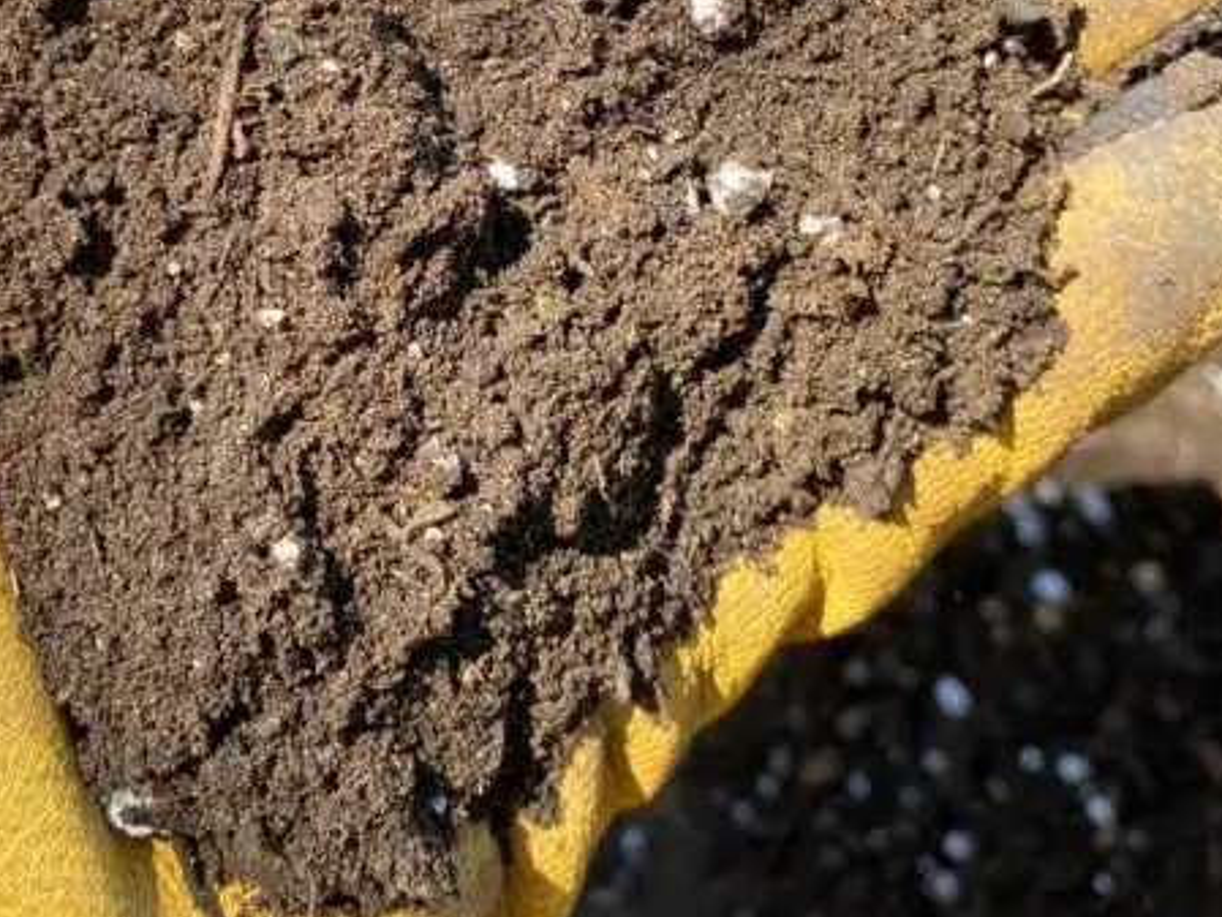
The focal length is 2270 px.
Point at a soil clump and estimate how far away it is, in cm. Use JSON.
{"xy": [458, 148], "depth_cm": 22.3}
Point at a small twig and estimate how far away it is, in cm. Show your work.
Position in the image: (227, 102)
Opposite edges: (208, 194), (249, 4)
Size in pixels = √((249 − 208)² + (194 − 4)²) = 194 px
Real size ≈ 1.8 cm
Distance from the camera = focal length × real size ÷ size in pixels = 2270 × 1.8 ÷ 194 = 21.1 cm
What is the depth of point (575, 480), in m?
0.217
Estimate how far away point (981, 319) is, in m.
0.232
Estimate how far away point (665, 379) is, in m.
0.225
